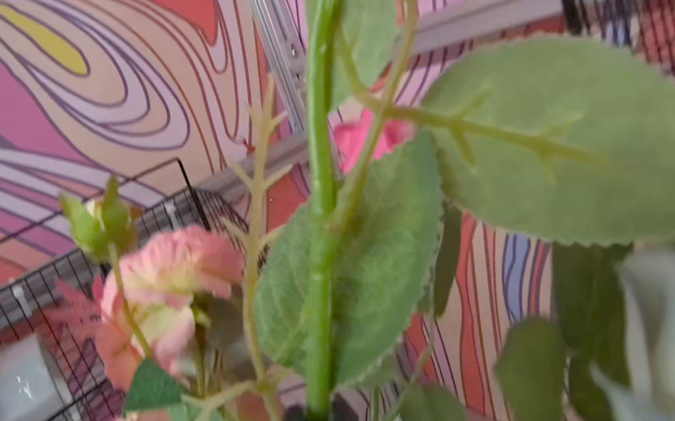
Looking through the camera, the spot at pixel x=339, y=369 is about 3.6 inches away.
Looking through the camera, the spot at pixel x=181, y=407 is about 7.6 inches away.
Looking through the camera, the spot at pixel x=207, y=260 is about 8.8 inches away.
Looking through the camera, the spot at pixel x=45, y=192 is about 18.5 inches away.
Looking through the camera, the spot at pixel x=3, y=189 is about 17.7 inches away.
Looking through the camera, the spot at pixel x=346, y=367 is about 3.6 inches away.
